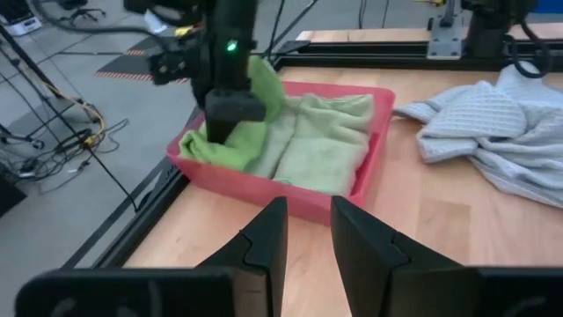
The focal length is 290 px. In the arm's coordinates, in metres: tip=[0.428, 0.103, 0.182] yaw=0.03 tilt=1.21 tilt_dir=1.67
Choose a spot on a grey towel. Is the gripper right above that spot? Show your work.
Grey towel: at (495, 123)
Where the gripper would land: below the image
Error right in the image ≈ 0.211 m
Error up in the image ≈ 0.201 m
Image right, in the arm's axes = (cos(yaw), sin(yaw)) = (cos(0.03), sin(0.03)) = (1.000, 0.030)
Image up, in the arm's axes = (-sin(yaw), cos(yaw)) = (-0.030, 1.000)
Move = error right × image right + error up × image up = 0.211 × (1.000, 0.030) + 0.201 × (-0.030, 1.000) = (0.205, 0.207) m
New position = tip + move = (0.428, 0.103) + (0.205, 0.207) = (0.633, 0.310) m
Distance to move = √(0.205² + 0.207²) = 0.291 m
Lined up (within 0.02 m)? 0.291 ≥ 0.02, so no
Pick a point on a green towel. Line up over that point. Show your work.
Green towel: at (233, 154)
Where the gripper would land: below the image
Error right in the image ≈ -0.092 m
Error up in the image ≈ 0.193 m
Image right, in the arm's axes = (cos(yaw), sin(yaw)) = (cos(0.03), sin(0.03)) = (1.000, 0.030)
Image up, in the arm's axes = (-sin(yaw), cos(yaw)) = (-0.030, 1.000)
Move = error right × image right + error up × image up = -0.092 × (1.000, 0.030) + 0.193 × (-0.030, 1.000) = (-0.098, 0.190) m
New position = tip + move = (0.428, 0.103) + (-0.098, 0.190) = (0.330, 0.293) m
Distance to move = √((-0.098)² + 0.190²) = 0.214 m
Lined up before moving (within 0.02 m)? 0.214 ≥ 0.02, so no
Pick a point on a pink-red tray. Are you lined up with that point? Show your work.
Pink-red tray: at (223, 180)
Where the gripper would land: below the image
Error right in the image ≈ -0.111 m
Error up in the image ≈ 0.176 m
Image right, in the arm's axes = (cos(yaw), sin(yaw)) = (cos(0.03), sin(0.03)) = (1.000, 0.030)
Image up, in the arm's axes = (-sin(yaw), cos(yaw)) = (-0.030, 1.000)
Move = error right × image right + error up × image up = -0.111 × (1.000, 0.030) + 0.176 × (-0.030, 1.000) = (-0.116, 0.173) m
New position = tip + move = (0.428, 0.103) + (-0.116, 0.173) = (0.312, 0.276) m
Distance to move = √((-0.116)² + 0.173²) = 0.208 m
Lined up (within 0.02 m)? 0.208 ≥ 0.02, so no
